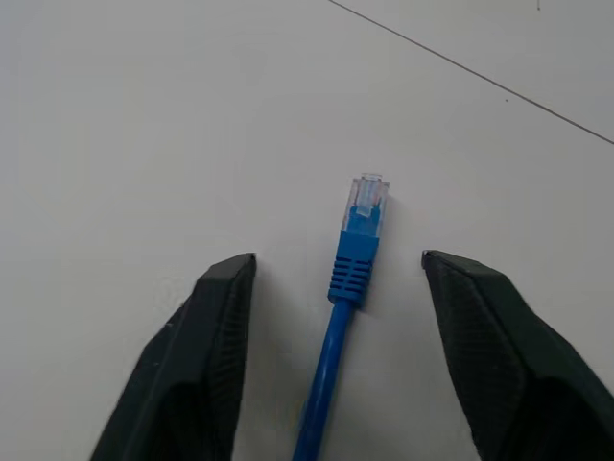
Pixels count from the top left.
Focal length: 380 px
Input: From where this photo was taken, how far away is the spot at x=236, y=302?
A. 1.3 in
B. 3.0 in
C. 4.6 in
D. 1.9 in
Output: B
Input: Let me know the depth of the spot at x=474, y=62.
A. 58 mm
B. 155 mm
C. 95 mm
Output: B
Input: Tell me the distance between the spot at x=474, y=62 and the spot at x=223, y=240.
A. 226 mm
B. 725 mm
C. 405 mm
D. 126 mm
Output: D
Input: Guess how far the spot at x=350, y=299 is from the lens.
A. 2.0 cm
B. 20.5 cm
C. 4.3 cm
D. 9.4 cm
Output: D
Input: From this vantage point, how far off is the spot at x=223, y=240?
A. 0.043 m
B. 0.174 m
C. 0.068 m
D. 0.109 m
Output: D
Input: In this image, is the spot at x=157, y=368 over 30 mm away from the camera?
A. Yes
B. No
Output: A
